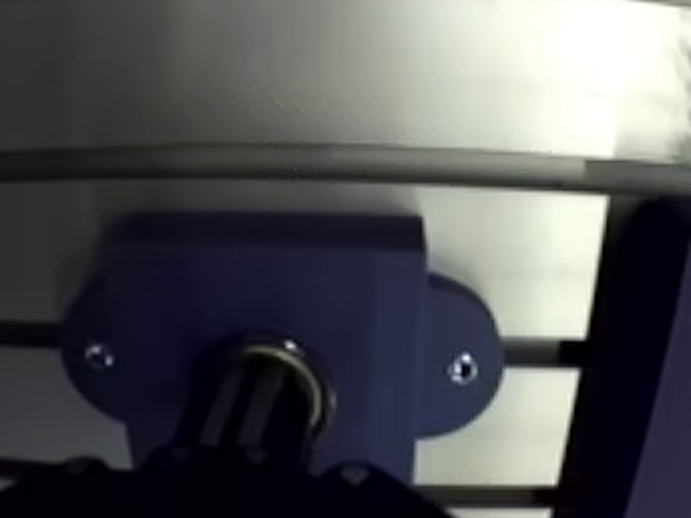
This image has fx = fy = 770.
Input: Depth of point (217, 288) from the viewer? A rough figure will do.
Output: about 17 cm
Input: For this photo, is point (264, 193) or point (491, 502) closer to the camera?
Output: point (264, 193)
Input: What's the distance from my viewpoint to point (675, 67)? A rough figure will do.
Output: about 17 cm
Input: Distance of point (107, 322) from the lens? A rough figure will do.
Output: about 20 cm
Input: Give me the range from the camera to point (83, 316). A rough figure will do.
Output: about 20 cm
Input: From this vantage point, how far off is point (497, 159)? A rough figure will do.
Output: about 19 cm
